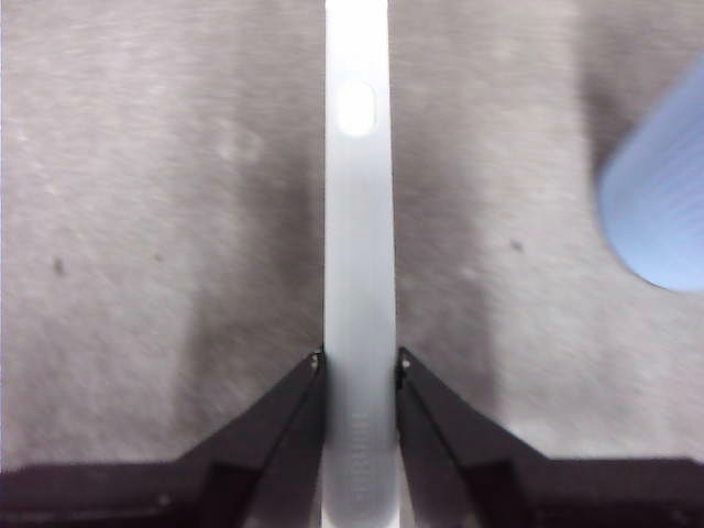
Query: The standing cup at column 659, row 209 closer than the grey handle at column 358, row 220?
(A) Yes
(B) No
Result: B
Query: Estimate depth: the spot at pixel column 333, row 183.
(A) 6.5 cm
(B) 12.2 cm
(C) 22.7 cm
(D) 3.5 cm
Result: B
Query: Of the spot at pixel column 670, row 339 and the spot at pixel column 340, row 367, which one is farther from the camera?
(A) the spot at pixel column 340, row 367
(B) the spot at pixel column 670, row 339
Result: B
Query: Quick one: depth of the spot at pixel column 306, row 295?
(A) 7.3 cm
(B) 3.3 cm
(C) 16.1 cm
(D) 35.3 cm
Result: C
